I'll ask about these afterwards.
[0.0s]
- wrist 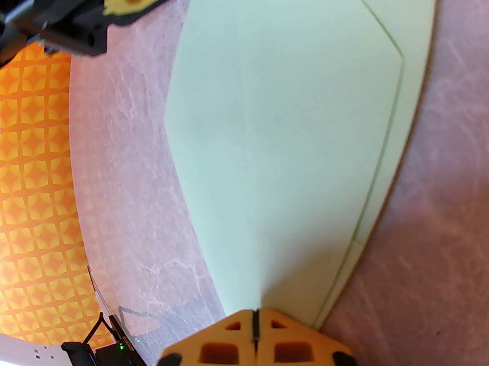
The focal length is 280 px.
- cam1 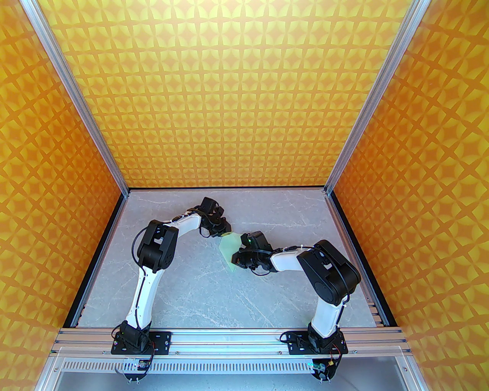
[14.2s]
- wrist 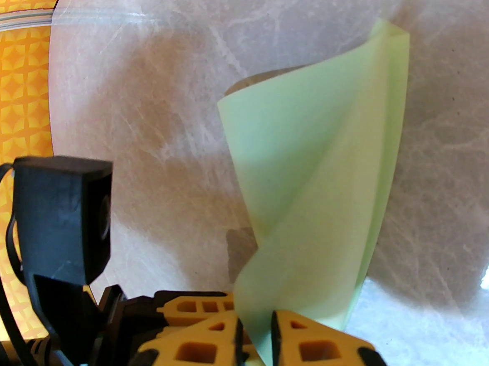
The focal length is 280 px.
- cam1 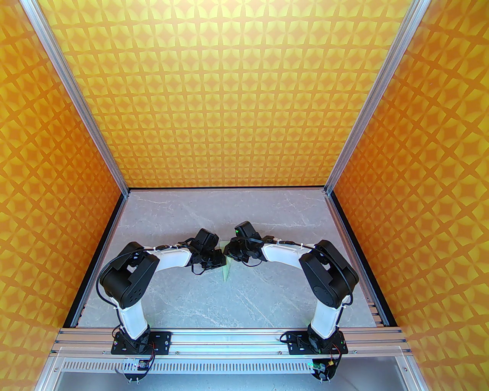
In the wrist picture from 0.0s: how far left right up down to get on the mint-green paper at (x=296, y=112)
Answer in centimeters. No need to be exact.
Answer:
right 1 centimetre; up 7 centimetres
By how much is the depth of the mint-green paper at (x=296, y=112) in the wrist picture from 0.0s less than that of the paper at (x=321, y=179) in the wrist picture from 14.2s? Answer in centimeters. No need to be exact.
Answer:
3 centimetres
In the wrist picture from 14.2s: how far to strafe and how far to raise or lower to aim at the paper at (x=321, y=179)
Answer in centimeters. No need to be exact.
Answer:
right 2 centimetres; up 4 centimetres
